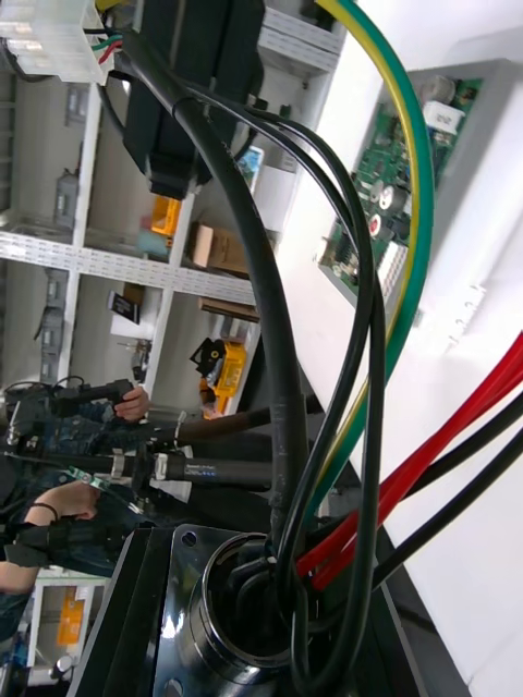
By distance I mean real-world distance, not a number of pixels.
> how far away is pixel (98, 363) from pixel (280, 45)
7 ft
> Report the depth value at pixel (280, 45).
7 ft
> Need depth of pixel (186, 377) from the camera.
10 ft
